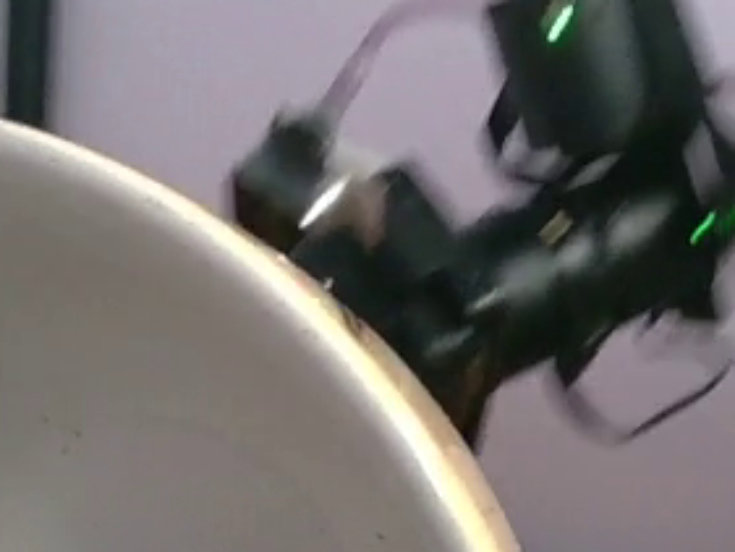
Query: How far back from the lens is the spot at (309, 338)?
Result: approximately 7.9 cm
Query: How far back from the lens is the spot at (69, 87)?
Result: approximately 83.9 cm
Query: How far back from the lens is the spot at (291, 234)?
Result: approximately 34.5 cm
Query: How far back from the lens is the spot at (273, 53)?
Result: approximately 76.6 cm
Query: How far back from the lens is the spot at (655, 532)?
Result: approximately 73.7 cm
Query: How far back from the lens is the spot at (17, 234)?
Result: approximately 10.5 cm
